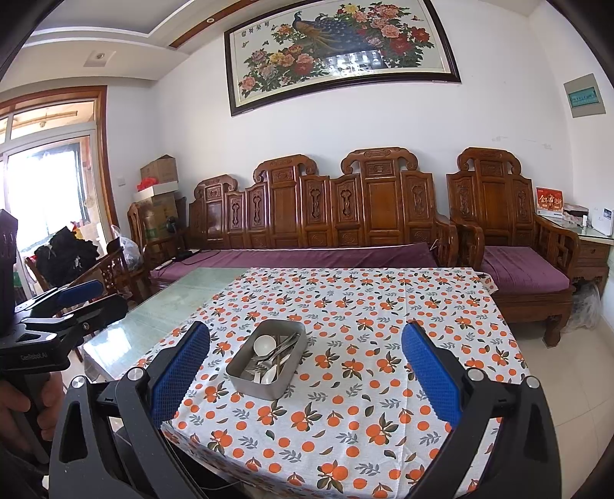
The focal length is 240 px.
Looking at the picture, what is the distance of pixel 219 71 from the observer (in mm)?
1566

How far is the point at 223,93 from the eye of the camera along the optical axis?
164.1 centimetres

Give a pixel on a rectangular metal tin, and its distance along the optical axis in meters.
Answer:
(250,384), 0.402 meters

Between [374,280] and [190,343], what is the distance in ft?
2.614

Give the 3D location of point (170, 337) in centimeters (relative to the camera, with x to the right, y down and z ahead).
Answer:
(-43.2, 25.1, 63.7)

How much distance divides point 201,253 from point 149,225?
0.624m

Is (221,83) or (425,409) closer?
(425,409)

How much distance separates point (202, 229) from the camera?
2087 millimetres

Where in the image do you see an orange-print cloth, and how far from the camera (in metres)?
(365, 307), 0.684 metres

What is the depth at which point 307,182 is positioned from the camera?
1.643 m

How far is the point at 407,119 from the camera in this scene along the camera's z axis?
1.287m

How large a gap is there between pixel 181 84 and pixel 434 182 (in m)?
2.578

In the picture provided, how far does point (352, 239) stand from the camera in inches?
62.02

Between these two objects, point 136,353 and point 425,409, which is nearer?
point 425,409

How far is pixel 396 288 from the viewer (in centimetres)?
75.0

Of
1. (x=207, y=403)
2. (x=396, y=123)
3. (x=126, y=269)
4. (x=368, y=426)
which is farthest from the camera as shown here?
(x=396, y=123)

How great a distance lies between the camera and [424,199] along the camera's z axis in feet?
4.467

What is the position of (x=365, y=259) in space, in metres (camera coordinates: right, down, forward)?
(0.340, 0.001, 1.311)

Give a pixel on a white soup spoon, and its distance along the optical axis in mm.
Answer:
(263, 344), 547 mm

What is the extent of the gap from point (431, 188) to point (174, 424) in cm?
167.5
